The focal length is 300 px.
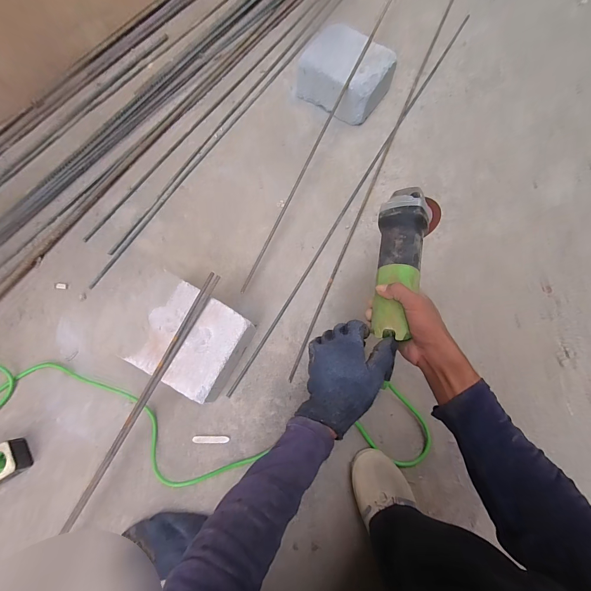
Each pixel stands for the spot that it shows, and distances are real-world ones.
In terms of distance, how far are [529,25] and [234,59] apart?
0.910 m

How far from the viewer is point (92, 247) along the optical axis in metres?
0.669

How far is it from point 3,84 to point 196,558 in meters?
1.122

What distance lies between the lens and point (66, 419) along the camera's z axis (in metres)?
0.568

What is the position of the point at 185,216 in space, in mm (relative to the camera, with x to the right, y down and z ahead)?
(-255, -185, 696)

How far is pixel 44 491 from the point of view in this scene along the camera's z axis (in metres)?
0.540

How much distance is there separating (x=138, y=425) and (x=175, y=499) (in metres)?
0.145

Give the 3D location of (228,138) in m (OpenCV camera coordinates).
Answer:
(-0.174, -0.407, 0.772)

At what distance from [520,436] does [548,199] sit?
659 millimetres

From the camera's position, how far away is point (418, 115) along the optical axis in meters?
0.798

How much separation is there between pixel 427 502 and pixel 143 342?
58.2 centimetres

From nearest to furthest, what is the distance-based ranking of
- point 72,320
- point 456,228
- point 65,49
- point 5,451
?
point 5,451 < point 72,320 < point 456,228 < point 65,49

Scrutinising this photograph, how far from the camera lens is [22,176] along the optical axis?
0.738 metres

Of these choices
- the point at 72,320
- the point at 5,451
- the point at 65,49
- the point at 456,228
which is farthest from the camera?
the point at 65,49

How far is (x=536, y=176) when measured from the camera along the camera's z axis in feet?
2.428

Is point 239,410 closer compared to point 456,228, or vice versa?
point 239,410

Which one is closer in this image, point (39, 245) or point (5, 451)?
point (5, 451)

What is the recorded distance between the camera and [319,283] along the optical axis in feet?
2.122

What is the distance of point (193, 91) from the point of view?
82.3 centimetres

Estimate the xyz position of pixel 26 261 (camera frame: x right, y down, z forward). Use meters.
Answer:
(-0.597, -0.076, 0.662)

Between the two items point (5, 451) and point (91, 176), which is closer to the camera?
point (5, 451)

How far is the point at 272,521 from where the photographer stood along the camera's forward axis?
28.6 centimetres

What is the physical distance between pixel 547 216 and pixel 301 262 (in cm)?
59.4
